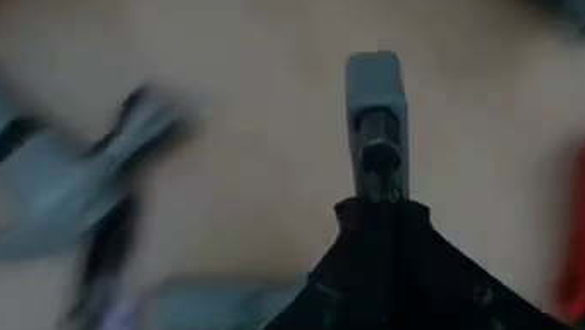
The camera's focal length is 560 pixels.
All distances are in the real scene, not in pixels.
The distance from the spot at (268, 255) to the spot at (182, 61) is 8.9 centimeters.
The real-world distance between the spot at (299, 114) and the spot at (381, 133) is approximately 13.0 centimeters.
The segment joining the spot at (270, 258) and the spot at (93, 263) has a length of 7.0 centimeters.
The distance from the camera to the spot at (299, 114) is 23.6 centimeters.
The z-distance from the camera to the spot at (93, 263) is 22.8 centimeters.
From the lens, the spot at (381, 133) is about 10.8 centimeters away.
